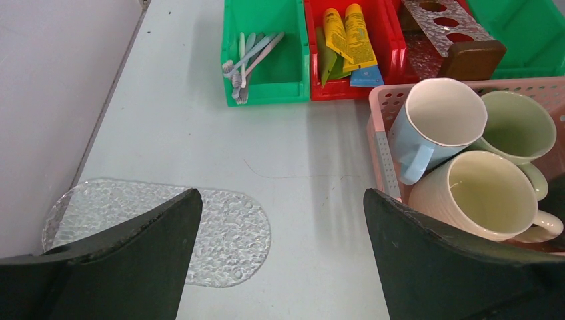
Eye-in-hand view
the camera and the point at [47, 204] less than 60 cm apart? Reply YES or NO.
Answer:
YES
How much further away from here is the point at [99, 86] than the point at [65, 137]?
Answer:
6.7 cm
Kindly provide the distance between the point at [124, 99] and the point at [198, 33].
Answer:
17.9 cm
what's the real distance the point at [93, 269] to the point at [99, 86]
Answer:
53.0 cm
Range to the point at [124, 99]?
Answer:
46.0 cm
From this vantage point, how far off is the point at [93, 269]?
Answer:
6.7 cm
